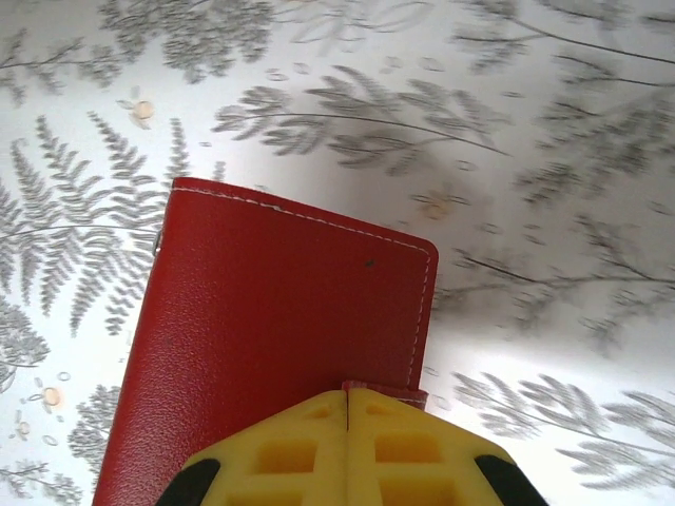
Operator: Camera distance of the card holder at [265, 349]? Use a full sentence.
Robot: From the lens, the card holder at [265, 349] is about 94 mm away.
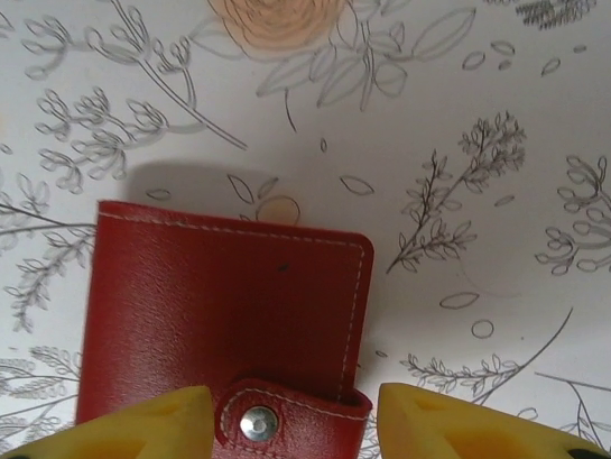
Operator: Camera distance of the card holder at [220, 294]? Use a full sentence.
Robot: From the lens, the card holder at [220, 294] is about 113 mm away.
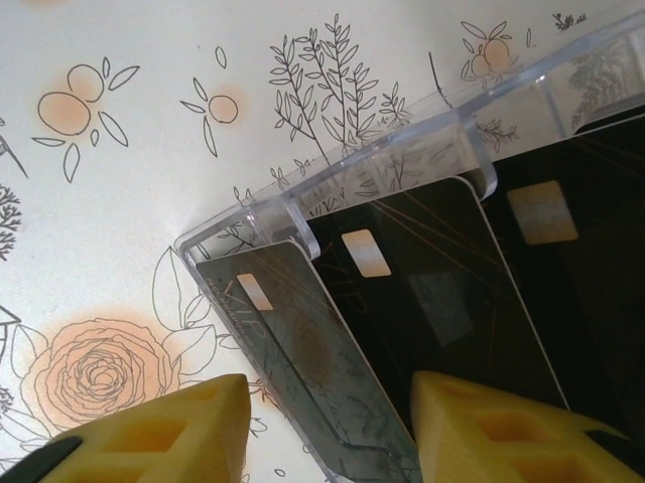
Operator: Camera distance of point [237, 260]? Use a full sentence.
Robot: From the lens, point [237, 260] is about 94 mm away.
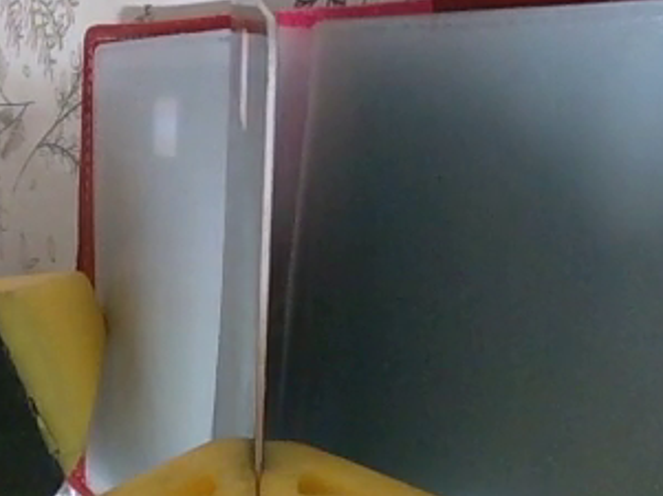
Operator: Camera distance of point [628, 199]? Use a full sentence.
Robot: From the lens, point [628, 199] is about 91 mm away.
